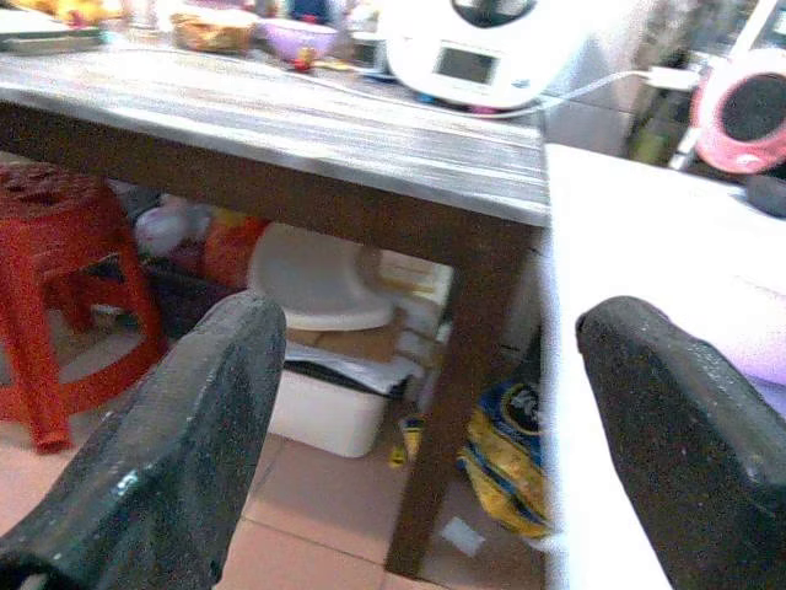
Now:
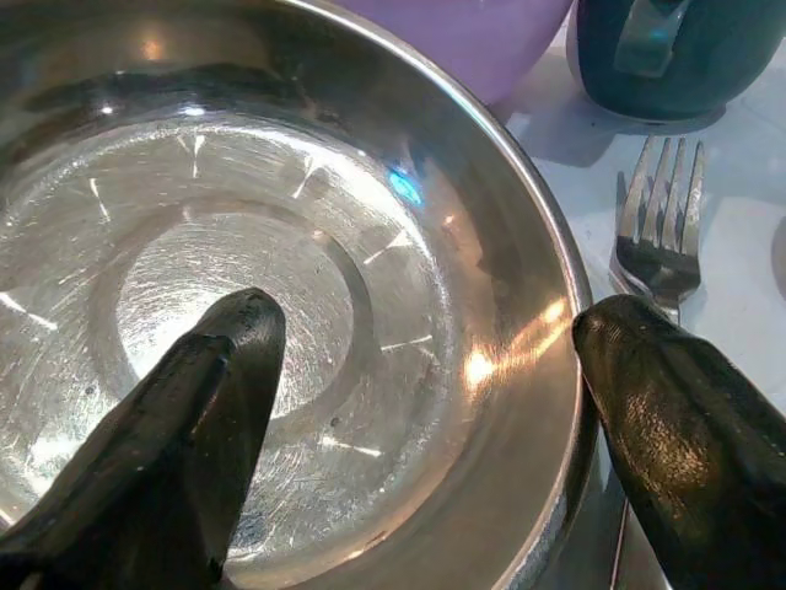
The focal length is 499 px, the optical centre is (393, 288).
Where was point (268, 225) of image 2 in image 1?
out of view
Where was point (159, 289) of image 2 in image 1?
out of view
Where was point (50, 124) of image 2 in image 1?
out of view
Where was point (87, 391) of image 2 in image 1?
out of view
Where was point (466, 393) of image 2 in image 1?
out of view
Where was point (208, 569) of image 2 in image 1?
on the gripper
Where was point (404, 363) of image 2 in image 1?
out of view
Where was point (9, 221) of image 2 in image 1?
out of view
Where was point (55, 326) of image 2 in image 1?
out of view
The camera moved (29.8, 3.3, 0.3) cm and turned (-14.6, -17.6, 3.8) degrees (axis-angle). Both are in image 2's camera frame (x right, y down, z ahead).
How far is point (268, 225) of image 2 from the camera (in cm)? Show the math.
In image 1: out of view, so can't triangulate
Depth ≈ 14.2 cm
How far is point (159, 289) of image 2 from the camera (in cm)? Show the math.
In image 1: out of view, so can't triangulate
Depth ≈ 12.9 cm
